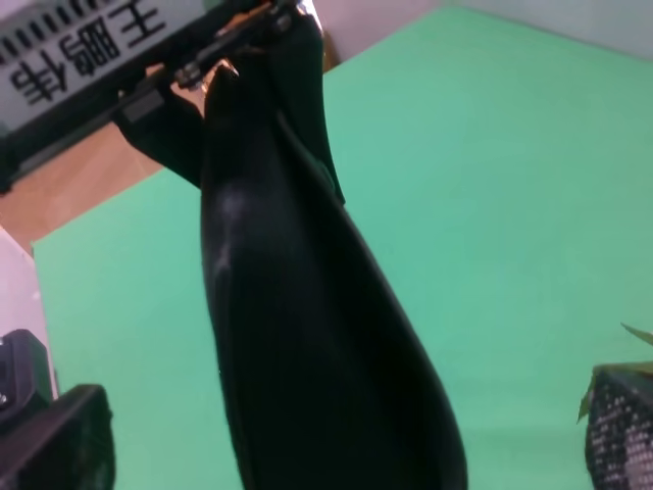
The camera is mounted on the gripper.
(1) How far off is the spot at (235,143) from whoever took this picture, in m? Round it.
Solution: 0.14 m.
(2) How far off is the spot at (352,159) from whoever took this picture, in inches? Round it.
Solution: 22 in.
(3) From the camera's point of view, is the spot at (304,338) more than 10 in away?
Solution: No.
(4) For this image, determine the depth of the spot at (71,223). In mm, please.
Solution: 658 mm.
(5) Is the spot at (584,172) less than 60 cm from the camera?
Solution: Yes.
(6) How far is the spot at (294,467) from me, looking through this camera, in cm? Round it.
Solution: 11 cm.
